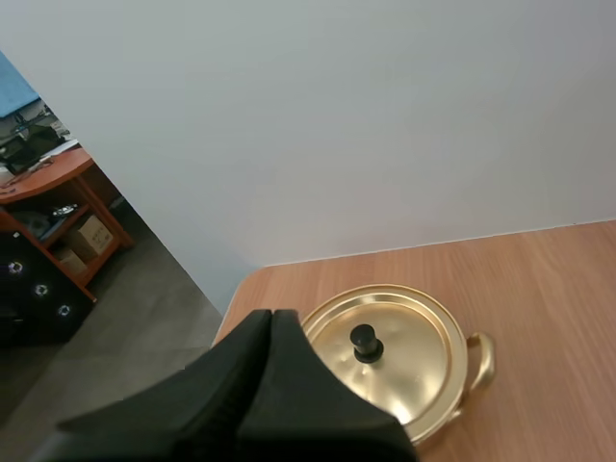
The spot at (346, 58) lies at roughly 0.382 meters from the camera.
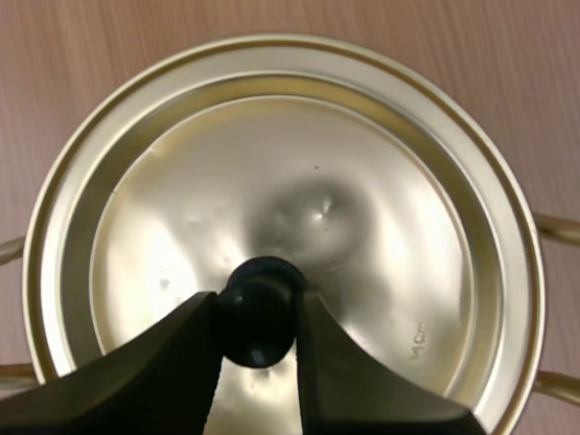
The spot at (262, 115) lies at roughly 0.143 meters from the camera.
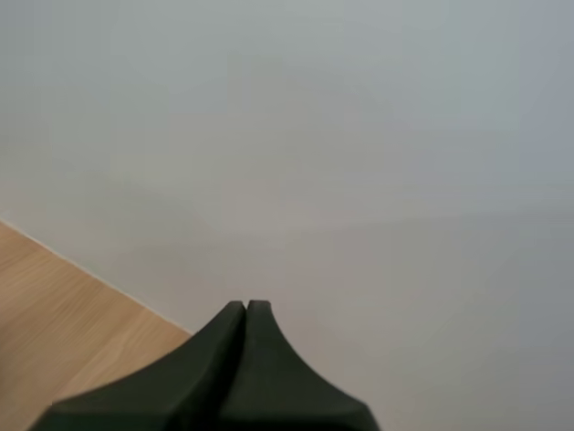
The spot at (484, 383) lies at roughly 0.364 meters from the camera.
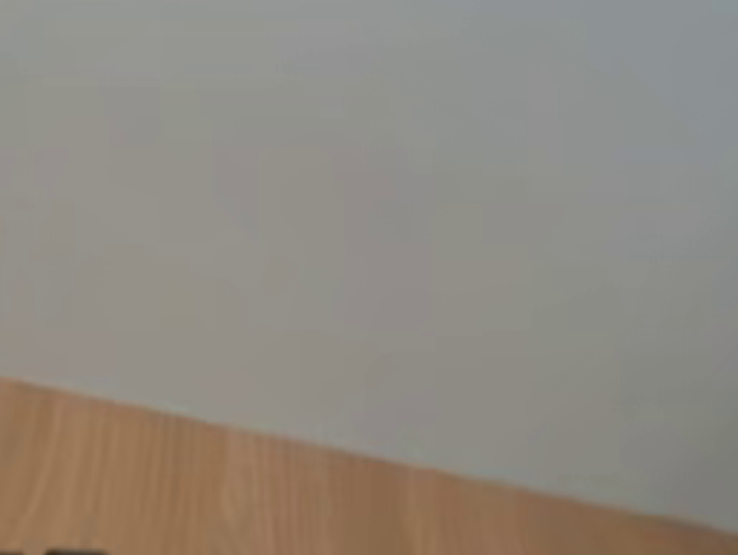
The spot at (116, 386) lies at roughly 0.515 meters from the camera.
